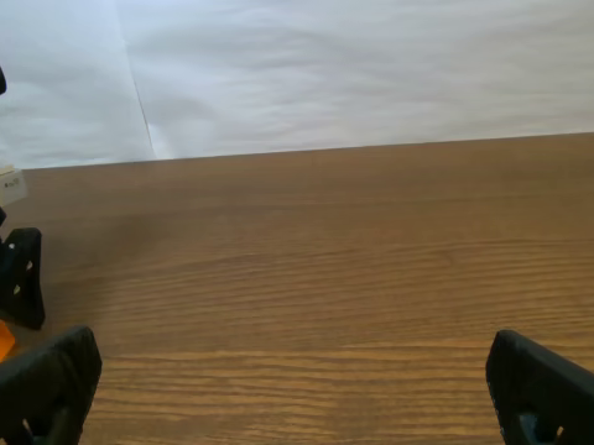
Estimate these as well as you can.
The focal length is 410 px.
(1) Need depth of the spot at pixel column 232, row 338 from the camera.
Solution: 32.4 cm.
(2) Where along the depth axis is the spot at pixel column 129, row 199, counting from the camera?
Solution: 54.2 cm.
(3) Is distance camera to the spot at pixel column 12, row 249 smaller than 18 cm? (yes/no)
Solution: No.
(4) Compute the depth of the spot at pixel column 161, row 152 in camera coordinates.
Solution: 64.1 cm.
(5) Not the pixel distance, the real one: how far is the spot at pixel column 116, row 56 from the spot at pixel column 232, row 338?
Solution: 44.9 cm.
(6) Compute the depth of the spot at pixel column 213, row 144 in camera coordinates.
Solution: 63.3 cm.
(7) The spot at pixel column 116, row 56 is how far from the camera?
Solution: 56.1 cm.
